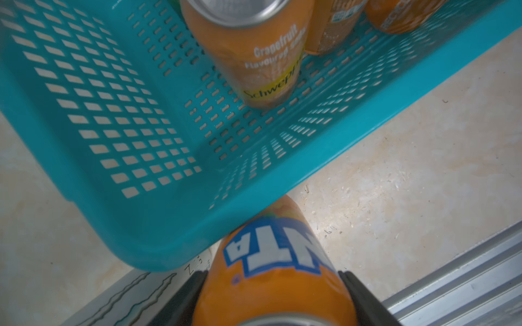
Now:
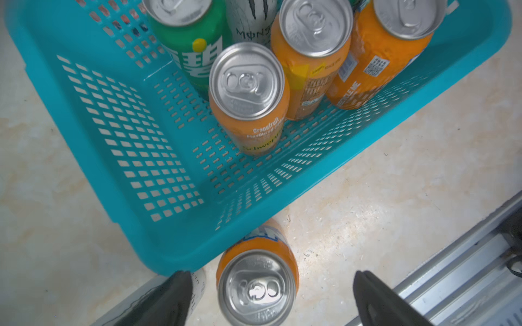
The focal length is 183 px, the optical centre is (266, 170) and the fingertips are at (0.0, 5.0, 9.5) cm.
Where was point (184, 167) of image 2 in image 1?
[174, 127]
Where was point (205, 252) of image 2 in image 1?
[196, 239]
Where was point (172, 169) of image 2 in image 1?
[157, 129]
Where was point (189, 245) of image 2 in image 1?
[175, 229]
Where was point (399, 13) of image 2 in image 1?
out of view
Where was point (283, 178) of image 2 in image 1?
[302, 135]
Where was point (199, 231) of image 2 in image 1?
[190, 209]
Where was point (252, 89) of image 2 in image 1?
out of view
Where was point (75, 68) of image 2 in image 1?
out of view
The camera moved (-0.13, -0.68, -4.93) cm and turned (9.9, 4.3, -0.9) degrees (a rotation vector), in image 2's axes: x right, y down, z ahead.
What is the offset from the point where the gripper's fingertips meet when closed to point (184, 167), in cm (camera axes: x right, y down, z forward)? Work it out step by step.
In image 1: (174, 127)
Lens distortion: small
With the camera's turn undone = (174, 127) rotated by (-9.9, -4.3, 0.9) degrees = (159, 157)
Parallax in x = 159 - 184 = -25 px
Pixels from centre = 159 - 266 = -107 px
Depth = (focal length * move right - pixels from centre * move ahead) / parallax = (183 * (-0.13) - (-107) * (-4.93)) / (-25) = (-23.79 - 527.51) / (-25) = -551.3 / (-25) = 22.1 cm
Right of the camera = (x - centre x) * depth / focal length = (184 - 266) * 22.1 / 183 = -9.9 cm
Down from the camera = (y - centre y) * depth / focal length = (167 - 170) * 22.1 / 183 = -0.4 cm
Offset = (right, down, depth) - fingertips = (-9.9, -0.4, 22.1) - (0.0, 5.0, 9.5) = (-9.9, -5.4, 12.6) cm
Between the fingers? no
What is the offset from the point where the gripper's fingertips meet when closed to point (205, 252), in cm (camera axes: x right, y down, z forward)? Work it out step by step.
In image 1: (196, 239)
Lens distortion: small
With the camera's turn undone = (196, 239) rotated by (-9.9, -4.3, 0.9) degrees = (171, 280)
Parallax in x = 171 - 205 = -34 px
Pixels from centre = 171 - 266 = -95 px
Depth = (focal length * move right - pixels from centre * move ahead) / parallax = (183 * (-0.13) - (-95) * (-4.93)) / (-34) = (-23.79 - 468.35) / (-34) = -492.14 / (-34) = 14.5 cm
Right of the camera ≈ -4.8 cm
Down from the camera ≈ 6.1 cm
Offset = (right, down, depth) - fingertips = (-4.8, 6.1, 14.5) - (0.0, 5.0, 9.5) = (-4.8, 1.1, 5.0) cm
Between the fingers? no
